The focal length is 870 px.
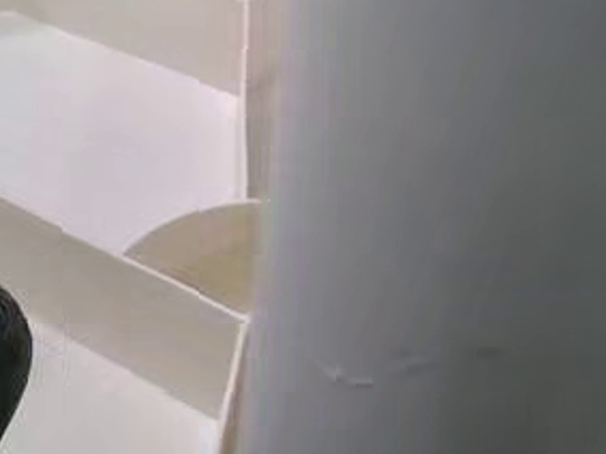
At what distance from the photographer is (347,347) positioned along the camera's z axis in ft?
0.188

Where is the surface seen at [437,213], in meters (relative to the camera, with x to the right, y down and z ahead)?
(0.008, -0.001, 0.052)

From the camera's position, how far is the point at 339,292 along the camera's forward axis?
2.22 inches

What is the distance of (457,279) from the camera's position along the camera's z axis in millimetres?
53

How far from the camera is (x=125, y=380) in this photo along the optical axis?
140 mm

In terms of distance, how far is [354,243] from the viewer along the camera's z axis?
0.055 m

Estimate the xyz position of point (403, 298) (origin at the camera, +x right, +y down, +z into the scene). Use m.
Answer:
(0.006, 0.004, 0.055)

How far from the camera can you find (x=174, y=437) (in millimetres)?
129

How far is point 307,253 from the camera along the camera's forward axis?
5.7 centimetres

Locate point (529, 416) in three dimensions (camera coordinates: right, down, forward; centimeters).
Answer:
(1.4, 1.2, 5.6)

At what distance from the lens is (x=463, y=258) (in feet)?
0.172

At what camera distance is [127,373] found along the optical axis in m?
0.141
